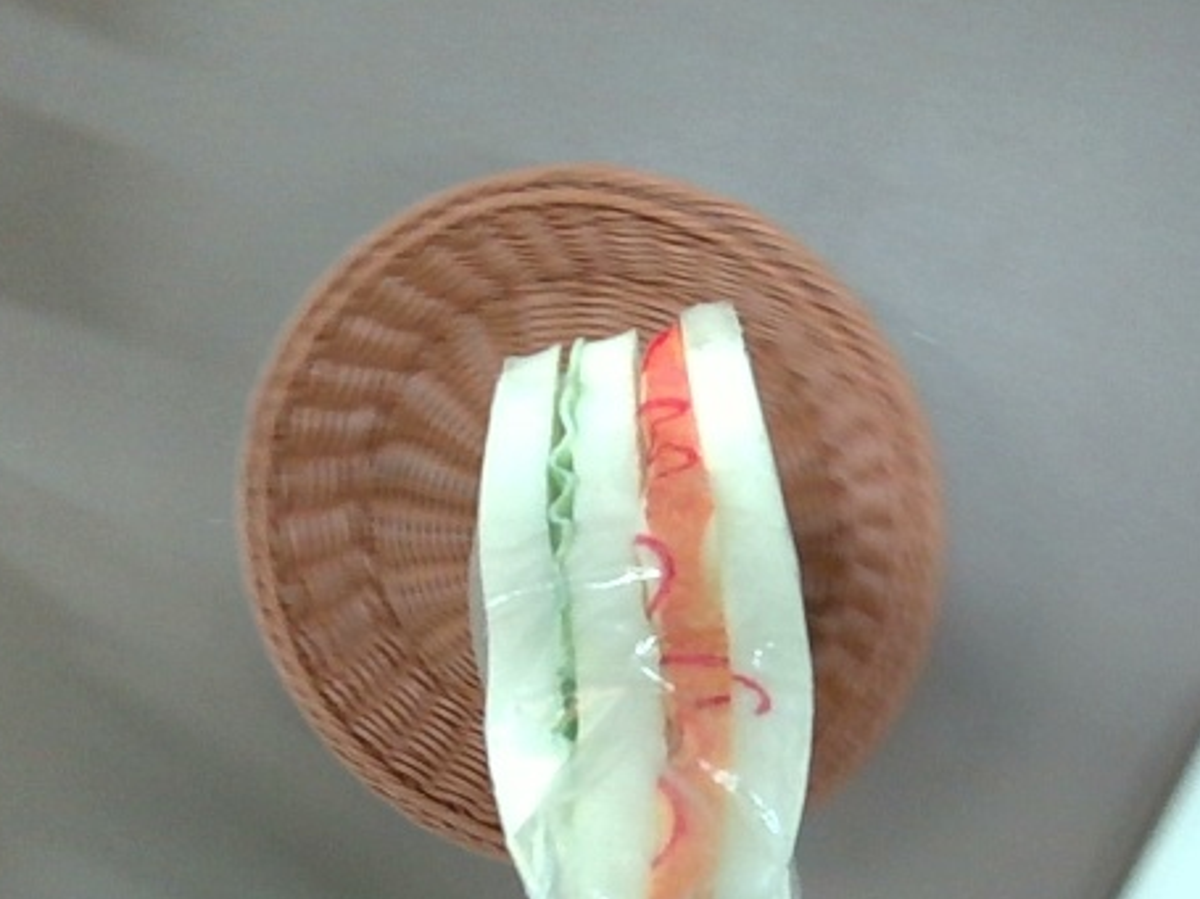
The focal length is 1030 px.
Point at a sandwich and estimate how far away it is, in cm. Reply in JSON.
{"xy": [639, 718], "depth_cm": 13.8}
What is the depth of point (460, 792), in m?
0.46
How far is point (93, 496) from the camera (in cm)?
49.7
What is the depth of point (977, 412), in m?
0.45
